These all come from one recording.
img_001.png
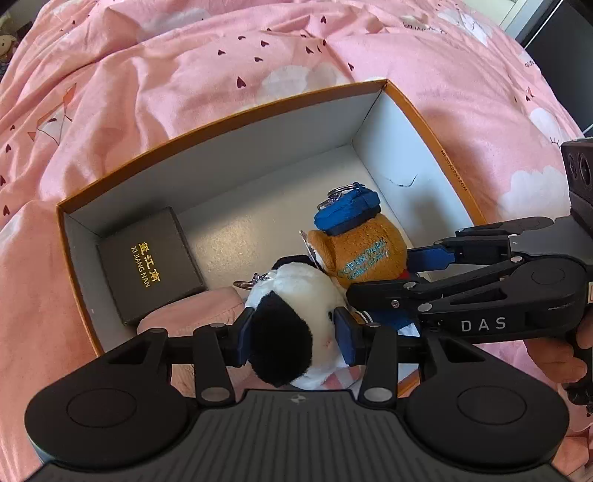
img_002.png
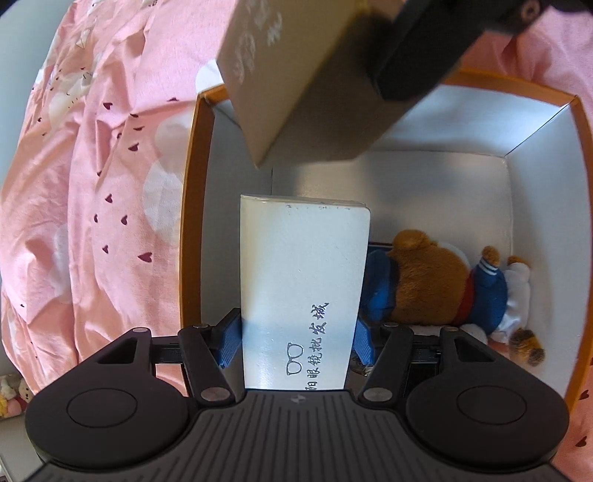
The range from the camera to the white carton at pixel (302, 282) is 106 millimeters.
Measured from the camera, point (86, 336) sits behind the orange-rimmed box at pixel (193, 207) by 149 millimeters.
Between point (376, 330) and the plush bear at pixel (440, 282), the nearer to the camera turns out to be point (376, 330).
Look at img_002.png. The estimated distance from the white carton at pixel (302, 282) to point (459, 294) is 89 millimeters.
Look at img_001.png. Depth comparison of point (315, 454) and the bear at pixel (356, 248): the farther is the bear at pixel (356, 248).
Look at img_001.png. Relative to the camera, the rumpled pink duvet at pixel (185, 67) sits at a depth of 261 millimeters.
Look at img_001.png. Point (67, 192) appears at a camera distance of 188 millimeters.
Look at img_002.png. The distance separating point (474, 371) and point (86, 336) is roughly 400 millimeters.
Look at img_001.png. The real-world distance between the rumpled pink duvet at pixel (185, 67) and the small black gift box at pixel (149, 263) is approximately 248 millimeters.
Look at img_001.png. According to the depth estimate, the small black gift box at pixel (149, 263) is 181 millimeters from the camera.
